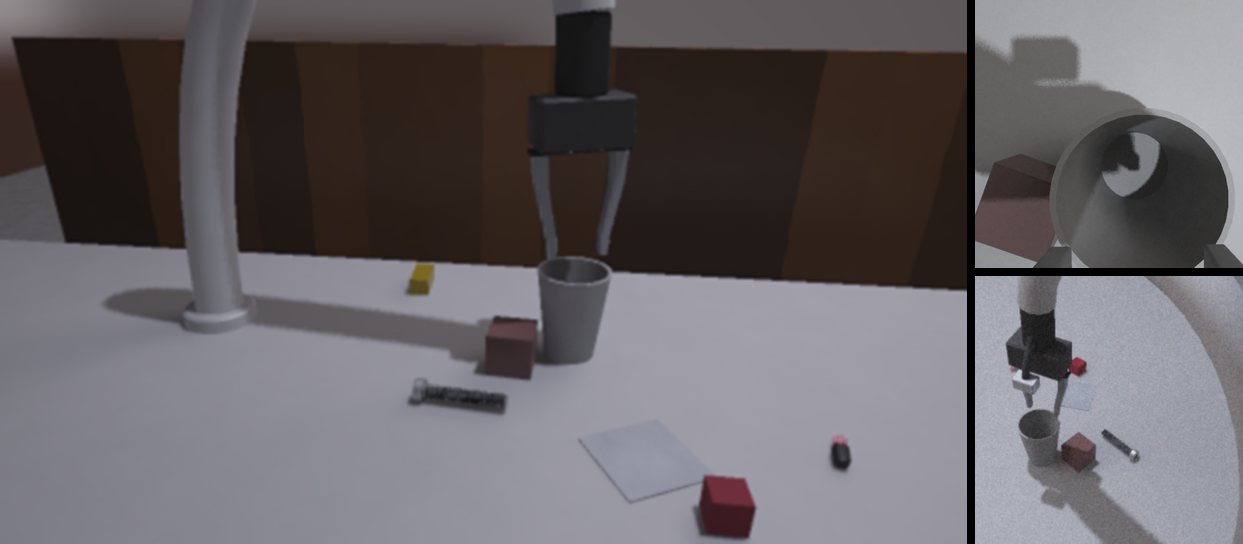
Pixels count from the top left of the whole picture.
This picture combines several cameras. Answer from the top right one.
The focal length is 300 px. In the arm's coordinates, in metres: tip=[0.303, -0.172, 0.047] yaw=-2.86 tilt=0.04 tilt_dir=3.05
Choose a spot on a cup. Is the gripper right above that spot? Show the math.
Cup: at (1142, 192)
Spot straight below the gripper: (1130, 185)
Gap right in the picture ≈ 0.010 m
Gap up in the picture ≈ -0.006 m
Picture right, in the arm's axes = (cos(yaw), sin(yaw)) = (cos(-2.86), sin(-2.86)) = (-0.961, -0.278)
Picture up, in the arm's axes = (-sin(yaw), cos(yaw)) = (0.278, -0.961)
Move = gap right × picture right + gap up × picture up = 0.010 × (-0.961, -0.278) + (-0.006) × (0.278, -0.961) = (-0.011, 0.003) m
Target = tip + move = (0.303, -0.172) + (-0.011, 0.003) = (0.292, -0.169) m
Length of the move = √((-0.011)² + 0.003²) = 0.011 m
Lined up (within 0.02 m)? 0.011 < 0.02, so yes
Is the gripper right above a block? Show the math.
Block: at (1016, 208)
Spot straight below the gripper: (1130, 185)
Gap right in the picture ≈ -0.074 m
Gap up in the picture ≈ -0.003 m
Picture right, in the arm's axes = (cos(yaw), sin(yaw)) = (cos(-2.86), sin(-2.86)) = (-0.961, -0.278)
Picture up, in the arm's axes = (-sin(yaw), cos(yaw)) = (0.278, -0.961)
Move = gap right × picture right + gap up × picture up = -0.074 × (-0.961, -0.278) + (-0.003) × (0.278, -0.961) = (0.070, 0.023) m
Target = tip + move = (0.303, -0.172) + (0.070, 0.023) = (0.373, -0.149) m
Length of the move = √(0.070² + 0.023²) = 0.074 m
Lined up (within 0.02 m)? 0.074 ≥ 0.02, so no
